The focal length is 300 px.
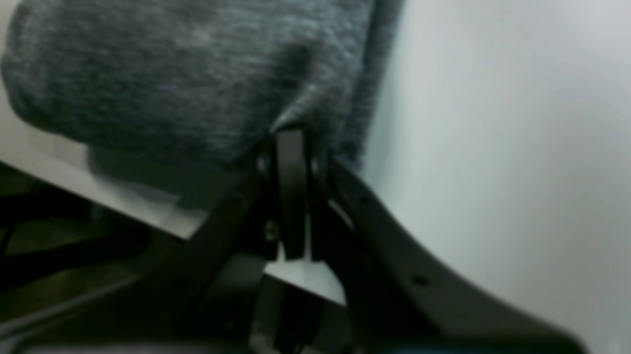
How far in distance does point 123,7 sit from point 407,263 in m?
0.139

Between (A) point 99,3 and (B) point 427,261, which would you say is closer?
(B) point 427,261

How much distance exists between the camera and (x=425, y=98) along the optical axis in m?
0.130

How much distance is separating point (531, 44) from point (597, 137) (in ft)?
0.139

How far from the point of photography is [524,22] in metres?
0.122

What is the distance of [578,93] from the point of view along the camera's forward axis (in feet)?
0.379

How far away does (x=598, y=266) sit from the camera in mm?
112

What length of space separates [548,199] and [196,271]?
12.6cm

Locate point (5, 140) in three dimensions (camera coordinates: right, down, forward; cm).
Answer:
(-21.8, -2.6, 20.2)

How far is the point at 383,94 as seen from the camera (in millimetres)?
134

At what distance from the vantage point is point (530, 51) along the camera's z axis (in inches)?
4.74

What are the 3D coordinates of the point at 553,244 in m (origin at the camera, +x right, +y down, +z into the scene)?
(0.089, 0.025, 0.116)

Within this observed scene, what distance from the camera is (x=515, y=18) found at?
0.122 m

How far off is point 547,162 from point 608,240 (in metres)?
0.034

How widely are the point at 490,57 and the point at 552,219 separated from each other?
67mm

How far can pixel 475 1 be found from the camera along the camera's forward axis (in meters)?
0.126

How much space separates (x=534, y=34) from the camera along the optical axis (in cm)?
12.0

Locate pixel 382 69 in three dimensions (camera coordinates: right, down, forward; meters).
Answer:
(0.029, -0.047, 0.134)

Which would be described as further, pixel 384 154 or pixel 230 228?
pixel 384 154

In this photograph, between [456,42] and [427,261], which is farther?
[456,42]

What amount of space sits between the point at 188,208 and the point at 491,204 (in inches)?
5.62
